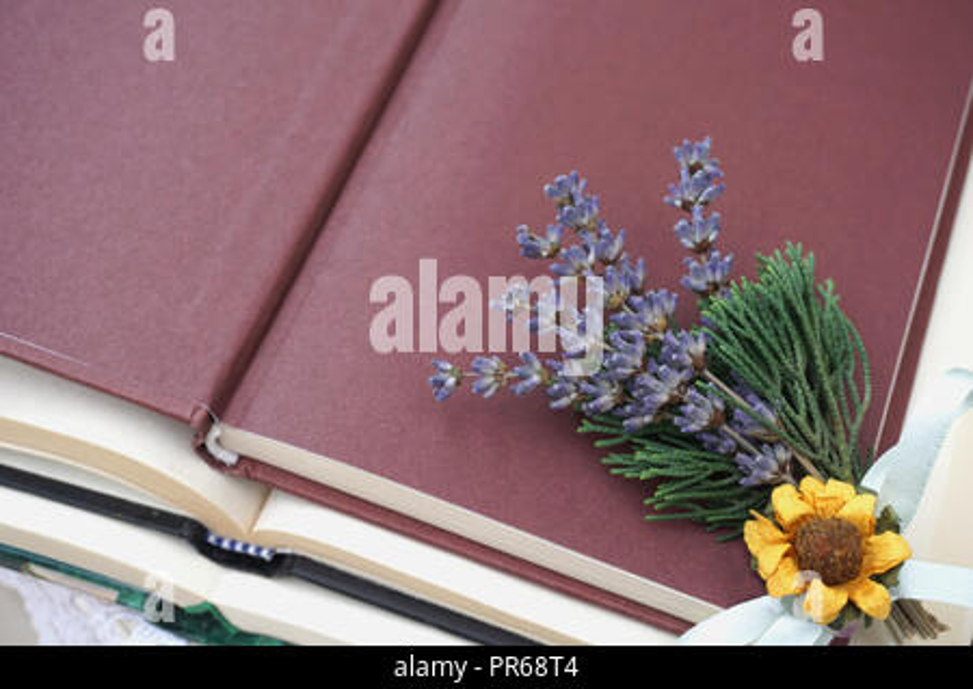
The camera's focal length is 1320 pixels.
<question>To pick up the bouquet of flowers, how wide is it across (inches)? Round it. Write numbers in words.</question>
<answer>Two inches.</answer>
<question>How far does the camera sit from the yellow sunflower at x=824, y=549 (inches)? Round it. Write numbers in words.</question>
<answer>Ten inches.</answer>
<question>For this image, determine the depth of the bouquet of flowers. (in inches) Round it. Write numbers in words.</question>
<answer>Ten inches.</answer>
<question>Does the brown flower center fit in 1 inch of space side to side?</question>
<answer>Yes.</answer>
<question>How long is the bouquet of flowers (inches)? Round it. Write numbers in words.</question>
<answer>Five inches.</answer>
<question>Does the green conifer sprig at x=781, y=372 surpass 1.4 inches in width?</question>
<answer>Yes.</answer>
